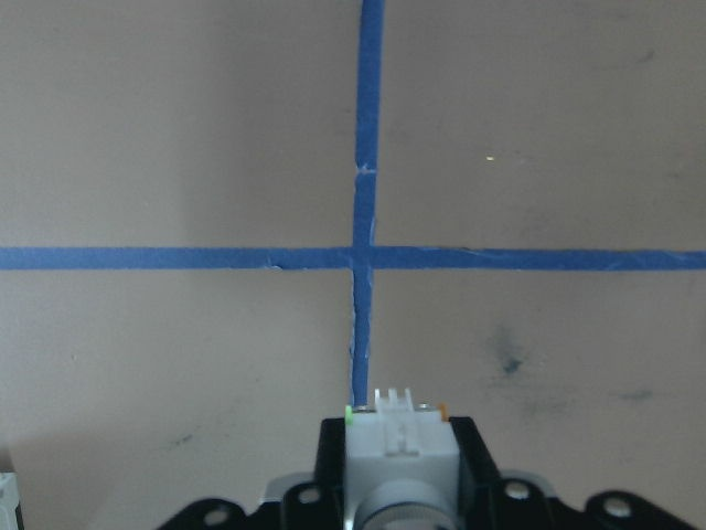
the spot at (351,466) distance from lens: 0.129 meters
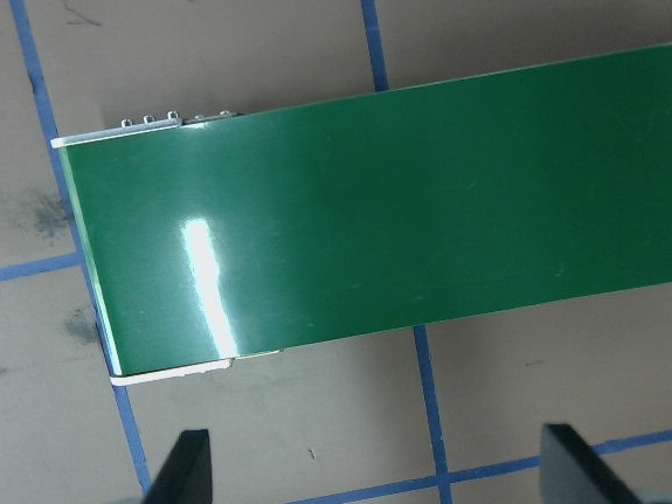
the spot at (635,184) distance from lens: 0.342 meters
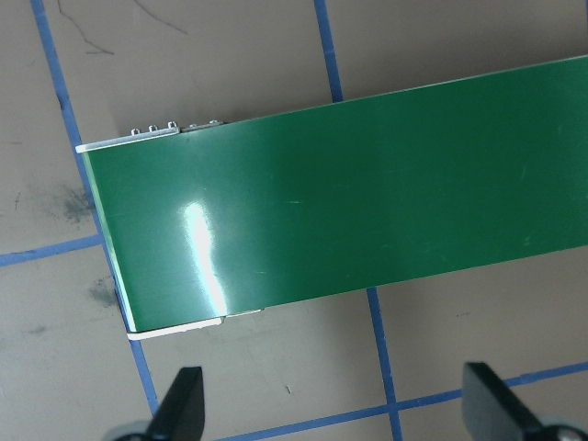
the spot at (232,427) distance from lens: 0.440 meters
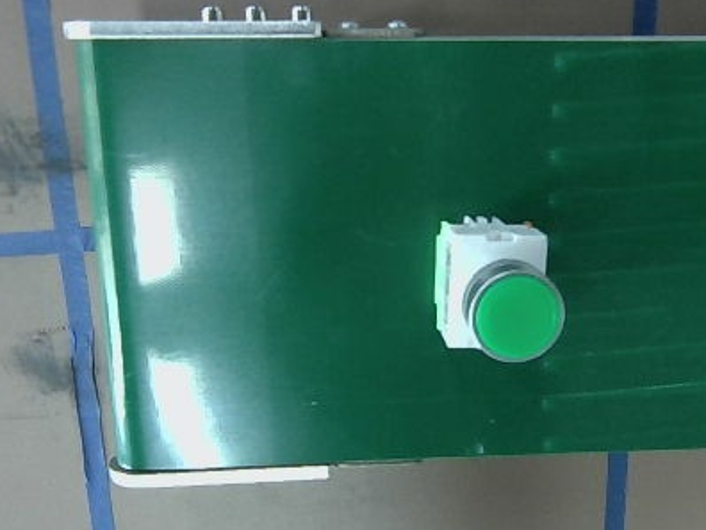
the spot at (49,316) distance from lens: 0.358 meters
